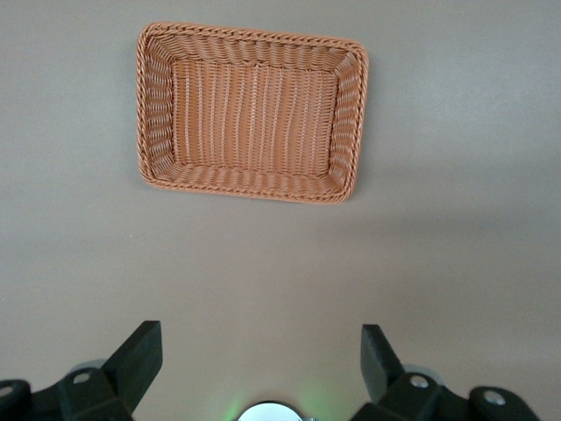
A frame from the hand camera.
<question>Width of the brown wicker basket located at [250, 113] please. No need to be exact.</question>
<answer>around 0.34 meters</answer>
